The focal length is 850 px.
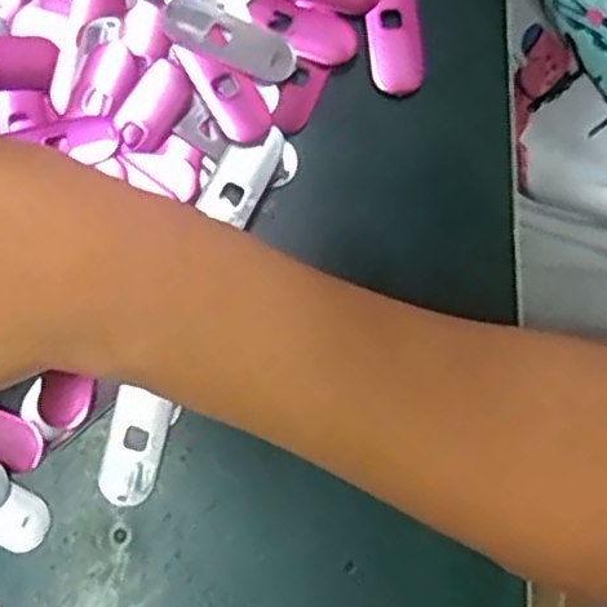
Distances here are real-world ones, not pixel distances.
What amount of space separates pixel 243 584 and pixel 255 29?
0.625ft

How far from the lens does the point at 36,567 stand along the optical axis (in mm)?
272

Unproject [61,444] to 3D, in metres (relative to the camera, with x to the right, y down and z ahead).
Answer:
(-0.081, 0.047, 0.275)

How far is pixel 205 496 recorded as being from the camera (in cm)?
28.1

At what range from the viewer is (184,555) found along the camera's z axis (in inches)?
10.99

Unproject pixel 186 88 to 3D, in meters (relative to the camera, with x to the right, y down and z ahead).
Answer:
(-0.042, -0.076, 0.296)

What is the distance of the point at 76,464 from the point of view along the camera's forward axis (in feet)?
0.904

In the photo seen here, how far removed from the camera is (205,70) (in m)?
0.294

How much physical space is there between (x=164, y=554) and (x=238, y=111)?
5.97 inches

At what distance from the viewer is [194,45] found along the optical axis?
0.293m

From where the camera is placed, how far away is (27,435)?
27.4 centimetres

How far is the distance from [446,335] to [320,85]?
0.107 meters

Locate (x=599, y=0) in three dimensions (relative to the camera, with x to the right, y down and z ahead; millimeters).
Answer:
(96, -100, 286)

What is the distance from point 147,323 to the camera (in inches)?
8.77

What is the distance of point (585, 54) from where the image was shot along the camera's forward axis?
1.027ft
